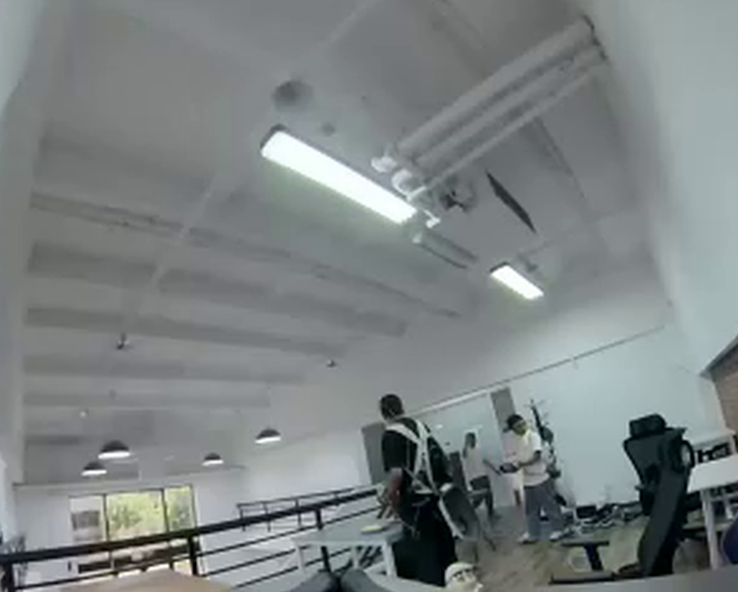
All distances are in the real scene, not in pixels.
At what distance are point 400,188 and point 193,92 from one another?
1.372 m

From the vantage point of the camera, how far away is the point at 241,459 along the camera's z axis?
532.9 cm

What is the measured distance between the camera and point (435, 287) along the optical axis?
5.320 metres

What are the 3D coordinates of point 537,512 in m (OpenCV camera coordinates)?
(2.190, 2.625, 4.143)

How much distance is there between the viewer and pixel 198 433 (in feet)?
17.680

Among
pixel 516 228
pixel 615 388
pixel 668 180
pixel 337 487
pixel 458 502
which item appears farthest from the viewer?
pixel 337 487

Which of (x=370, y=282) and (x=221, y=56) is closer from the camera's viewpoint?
(x=221, y=56)

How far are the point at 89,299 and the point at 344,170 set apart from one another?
331.2 centimetres

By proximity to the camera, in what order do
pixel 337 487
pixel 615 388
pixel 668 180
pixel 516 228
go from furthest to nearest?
pixel 337 487 > pixel 615 388 > pixel 516 228 > pixel 668 180

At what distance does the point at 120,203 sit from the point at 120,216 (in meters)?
0.102

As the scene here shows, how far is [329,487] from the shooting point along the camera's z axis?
5316 mm

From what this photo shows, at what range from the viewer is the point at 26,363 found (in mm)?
4255

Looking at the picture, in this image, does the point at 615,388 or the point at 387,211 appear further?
the point at 615,388

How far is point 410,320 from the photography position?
6656 mm

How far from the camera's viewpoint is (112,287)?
3631mm

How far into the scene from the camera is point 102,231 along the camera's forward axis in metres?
2.916

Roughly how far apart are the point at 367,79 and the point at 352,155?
0.613 metres

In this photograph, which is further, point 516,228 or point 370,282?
point 370,282

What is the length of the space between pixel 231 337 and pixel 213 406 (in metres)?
1.319

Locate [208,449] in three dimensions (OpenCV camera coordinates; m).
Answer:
(-2.506, 2.307, 5.303)

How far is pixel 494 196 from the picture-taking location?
2702 mm

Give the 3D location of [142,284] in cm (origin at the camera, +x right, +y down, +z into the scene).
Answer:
(-226.8, -19.2, 356.2)

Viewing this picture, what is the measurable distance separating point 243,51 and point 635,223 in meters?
4.172
